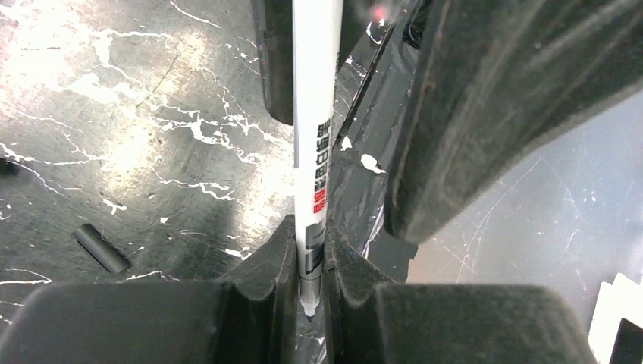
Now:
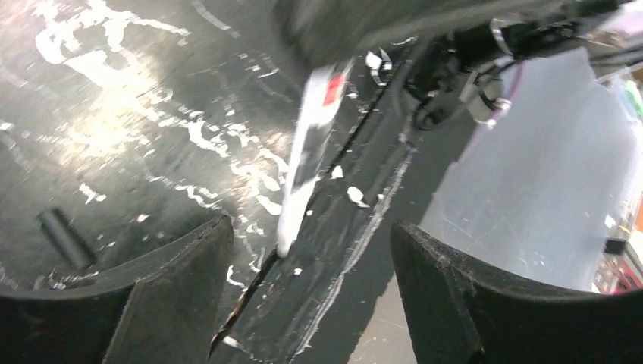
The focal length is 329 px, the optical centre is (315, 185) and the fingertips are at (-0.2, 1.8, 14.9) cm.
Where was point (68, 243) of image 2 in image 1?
[103, 253]
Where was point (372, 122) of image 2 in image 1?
[375, 84]
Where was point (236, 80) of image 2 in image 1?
[224, 72]
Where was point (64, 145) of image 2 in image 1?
[80, 165]
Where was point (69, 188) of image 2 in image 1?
[94, 203]
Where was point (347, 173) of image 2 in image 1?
[357, 142]
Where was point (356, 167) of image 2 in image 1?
[365, 135]
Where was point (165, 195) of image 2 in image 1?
[180, 195]
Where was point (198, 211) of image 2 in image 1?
[214, 205]
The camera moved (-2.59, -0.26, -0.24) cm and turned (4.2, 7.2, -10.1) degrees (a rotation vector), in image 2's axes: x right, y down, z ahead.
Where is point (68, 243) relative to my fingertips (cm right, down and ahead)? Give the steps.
Same point in image 1: (103, 253)
Lens distortion: small
Corrected for the turn = (103, 253) rotated by (-4.2, -7.2, 10.1) degrees = (23, 240)
Shift in x = 23 - 68 = -45 px
Pixels from centre = 23 - 315 = -292 px
Depth = (focal length * move right - pixels from centre * move ahead) / shift = (329 * (-2.59) - (-292) * (-0.24)) / (-45) = (-852.11 - 70.08) / (-45) = -922.19 / (-45) = 20.5 cm
Right of the camera: about -15.6 cm
Down from the camera: about 3.7 cm
From the fingertips = (right, down, depth) - fingertips = (-15.6, 3.7, 20.5) - (-0.2, 1.8, 14.9) = (-15.4, 1.9, 5.6) cm
Between the fingers? no
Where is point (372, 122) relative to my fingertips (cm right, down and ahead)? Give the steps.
Same point in image 1: (375, 84)
Lens distortion: small
Corrected for the turn = (375, 84) rotated by (-4.2, -7.2, 10.1) degrees = (347, 119)
Shift in x = 347 - 372 = -25 px
Pixels from centre = 347 - 315 = 32 px
Depth = (focal length * move right - pixels from centre * move ahead) / shift = (329 * (-2.59) - 32 * (-0.24)) / (-25) = (-852.11 - (-7.68)) / (-25) = -844.43 / (-25) = 33.8 cm
Right of the camera = (x - centre x) * depth / focal length = (372 - 315) * 33.8 / 329 = 5.9 cm
Down from the camera = (y - centre y) * depth / focal length = (122 - 185) * 33.8 / 329 = -6.5 cm
From the fingertips = (right, down, depth) - fingertips = (5.9, -6.5, 33.8) - (-0.2, 1.8, 14.9) = (6.1, -8.3, 18.9) cm
Between the fingers? no
